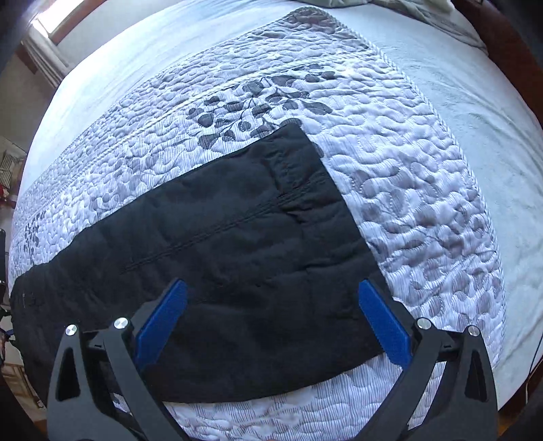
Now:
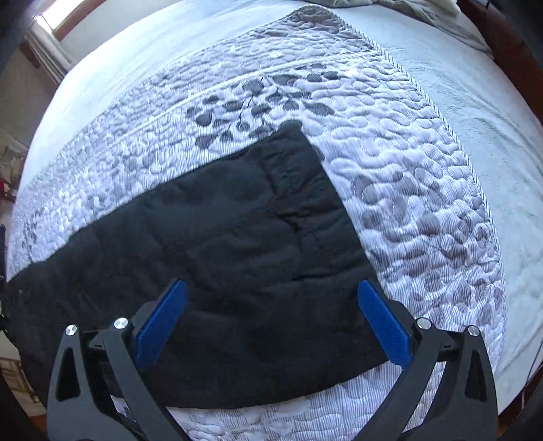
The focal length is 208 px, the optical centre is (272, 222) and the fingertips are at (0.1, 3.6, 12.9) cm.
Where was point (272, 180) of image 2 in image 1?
[274, 176]
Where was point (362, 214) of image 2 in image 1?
[361, 207]
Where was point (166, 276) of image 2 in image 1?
[174, 272]
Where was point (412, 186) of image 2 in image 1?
[408, 179]
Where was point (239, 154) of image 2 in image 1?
[242, 152]
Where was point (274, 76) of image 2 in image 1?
[273, 77]
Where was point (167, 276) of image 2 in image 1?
[174, 273]
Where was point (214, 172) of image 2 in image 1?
[217, 170]
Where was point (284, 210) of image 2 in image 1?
[287, 204]
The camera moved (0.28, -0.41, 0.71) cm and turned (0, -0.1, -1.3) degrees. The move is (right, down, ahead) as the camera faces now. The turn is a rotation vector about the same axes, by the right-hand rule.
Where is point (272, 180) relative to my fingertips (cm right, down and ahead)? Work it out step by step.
Same point in image 1: (274, 176)
Lens distortion: small
Corrected for the turn = (274, 176) rotated by (0, 0.1, 1.3) degrees = (275, 176)
Shift in y = 176 - 180 = -4 px, too small to triangulate
Depth ~ 14.5 cm
Right of the camera = (x - centre x) * depth / focal length = (272 - 272) * 14.5 / 208 = 0.0 cm
Down from the camera = (y - centre y) * depth / focal length = (180 - 222) * 14.5 / 208 = -2.9 cm
Offset = (right, down, depth) - fingertips = (0.0, -2.9, 14.5) - (0.1, 3.6, 12.9) = (-0.1, -6.5, 1.6) cm
If I closed now, would that point be between the fingertips? no
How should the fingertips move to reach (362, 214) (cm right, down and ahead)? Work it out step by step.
Same point in image 1: (361, 207)
Lens distortion: small
Corrected for the turn = (361, 207) rotated by (0, 0.1, 1.3) degrees = (362, 209)
Shift in y = 209 - 214 = -5 px, too small to triangulate
Depth ~ 14.6 cm
Right of the camera ~ 6.8 cm
Down from the camera ~ -0.6 cm
Offset = (right, down, depth) - fingertips = (6.8, -0.6, 14.6) - (0.1, 3.6, 12.9) = (6.7, -4.2, 1.7) cm
If I closed now, would that point be between the fingertips? no
